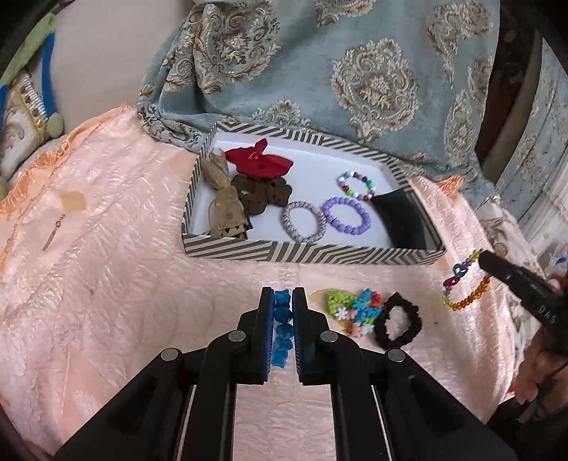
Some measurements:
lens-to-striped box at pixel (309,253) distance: 20.2 centimetres
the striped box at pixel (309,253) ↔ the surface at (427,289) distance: 17.8 centimetres
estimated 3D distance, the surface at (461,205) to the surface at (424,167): 14.0 centimetres
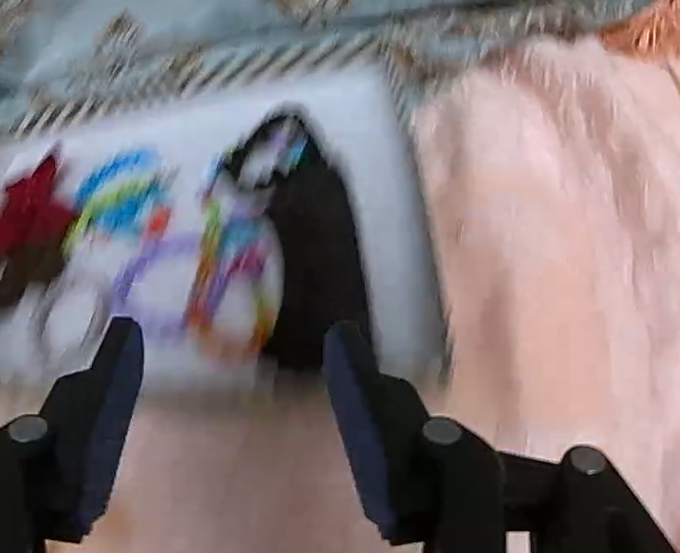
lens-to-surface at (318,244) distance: 22.6 centimetres
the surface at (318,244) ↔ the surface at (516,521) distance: 16.5 centimetres
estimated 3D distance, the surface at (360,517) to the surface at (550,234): 15.8 centimetres
